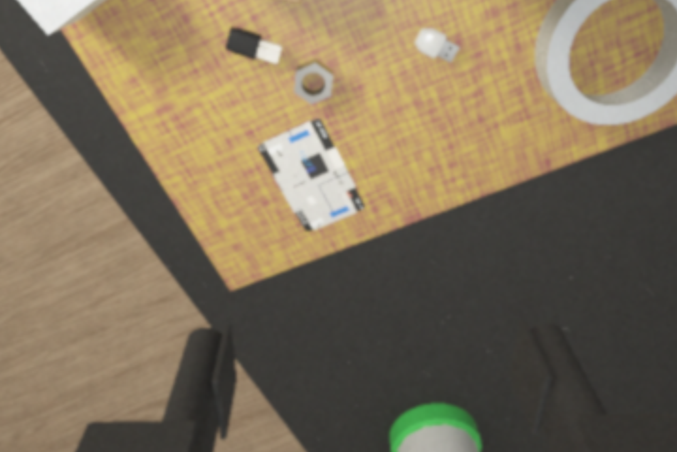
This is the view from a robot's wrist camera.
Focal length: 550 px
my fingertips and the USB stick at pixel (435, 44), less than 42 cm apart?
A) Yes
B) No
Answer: A) Yes
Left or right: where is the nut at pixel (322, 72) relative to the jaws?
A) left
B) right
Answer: A) left
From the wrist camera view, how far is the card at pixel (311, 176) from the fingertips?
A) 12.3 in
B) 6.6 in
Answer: A) 12.3 in
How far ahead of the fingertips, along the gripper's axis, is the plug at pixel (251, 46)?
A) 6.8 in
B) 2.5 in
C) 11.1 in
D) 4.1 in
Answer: C) 11.1 in
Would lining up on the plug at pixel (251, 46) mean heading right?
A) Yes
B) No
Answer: B) No
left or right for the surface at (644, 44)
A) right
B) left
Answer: A) right
